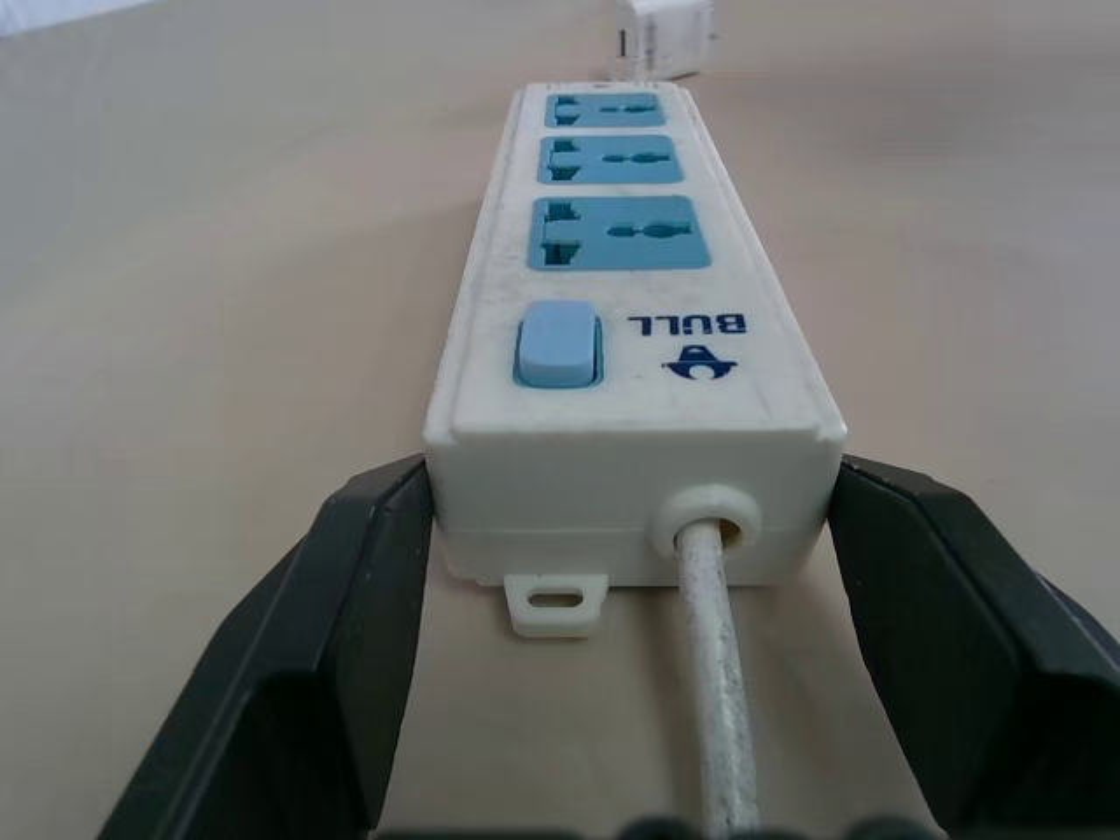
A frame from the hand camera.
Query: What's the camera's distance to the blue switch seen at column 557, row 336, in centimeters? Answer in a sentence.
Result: Looking through the camera, the blue switch seen at column 557, row 336 is about 9.8 cm away.
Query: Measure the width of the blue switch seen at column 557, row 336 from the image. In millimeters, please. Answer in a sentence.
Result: The blue switch seen at column 557, row 336 measures 11 mm across.
